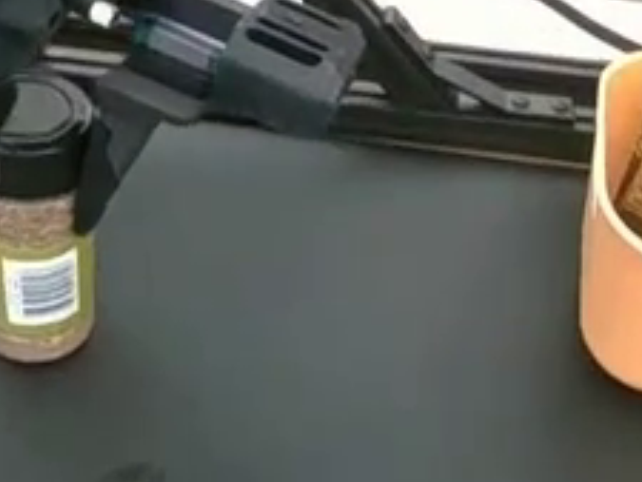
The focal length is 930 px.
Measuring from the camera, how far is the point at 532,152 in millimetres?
464

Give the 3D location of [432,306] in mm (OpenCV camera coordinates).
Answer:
(47, 28, 389)

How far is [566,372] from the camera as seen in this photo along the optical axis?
14.30 inches

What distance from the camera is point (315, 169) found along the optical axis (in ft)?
1.498

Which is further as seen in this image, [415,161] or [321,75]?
[415,161]

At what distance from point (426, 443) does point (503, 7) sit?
328 millimetres

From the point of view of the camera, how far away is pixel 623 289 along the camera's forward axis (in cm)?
32.7

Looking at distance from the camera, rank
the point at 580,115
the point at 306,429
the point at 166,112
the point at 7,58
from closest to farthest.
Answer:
the point at 7,58 < the point at 166,112 < the point at 306,429 < the point at 580,115

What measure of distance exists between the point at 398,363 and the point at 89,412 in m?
0.120

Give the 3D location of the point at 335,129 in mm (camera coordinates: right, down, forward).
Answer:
(8, -55, 478)

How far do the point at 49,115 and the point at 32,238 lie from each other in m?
0.043

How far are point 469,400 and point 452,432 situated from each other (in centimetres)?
1.8

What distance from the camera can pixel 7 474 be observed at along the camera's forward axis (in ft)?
1.052

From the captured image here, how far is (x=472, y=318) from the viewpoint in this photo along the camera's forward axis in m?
0.385

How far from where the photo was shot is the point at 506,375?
14.26 inches

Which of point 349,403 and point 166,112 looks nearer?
point 166,112

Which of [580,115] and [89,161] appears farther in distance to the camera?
[580,115]

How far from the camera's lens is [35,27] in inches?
9.44

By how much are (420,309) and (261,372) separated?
0.075 metres

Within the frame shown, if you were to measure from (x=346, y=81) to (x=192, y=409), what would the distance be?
0.144 m

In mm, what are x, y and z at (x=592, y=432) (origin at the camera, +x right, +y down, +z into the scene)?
(103, 73, 341)

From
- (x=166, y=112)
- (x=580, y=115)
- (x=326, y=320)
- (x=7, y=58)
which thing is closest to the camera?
(x=7, y=58)

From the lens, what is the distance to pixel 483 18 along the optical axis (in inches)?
21.88
